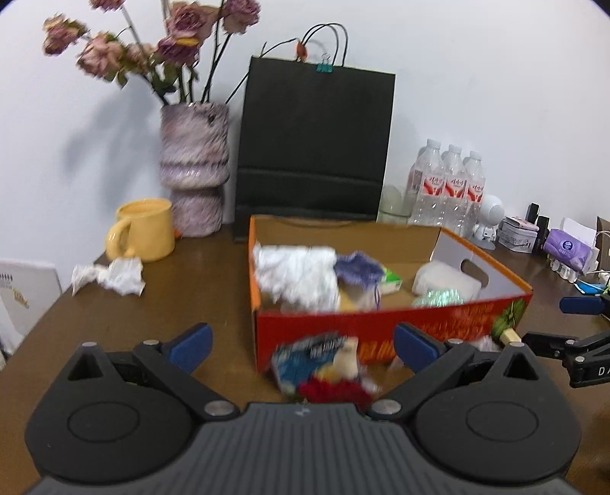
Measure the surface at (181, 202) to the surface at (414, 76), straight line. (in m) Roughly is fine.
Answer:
0.55 metres
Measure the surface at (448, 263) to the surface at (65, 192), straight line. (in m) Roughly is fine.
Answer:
0.87 metres
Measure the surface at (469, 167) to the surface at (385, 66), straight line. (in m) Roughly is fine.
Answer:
0.31 metres
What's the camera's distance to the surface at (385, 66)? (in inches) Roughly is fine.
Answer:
19 inches
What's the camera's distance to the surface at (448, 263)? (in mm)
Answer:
443 millimetres
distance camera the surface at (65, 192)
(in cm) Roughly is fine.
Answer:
52 centimetres
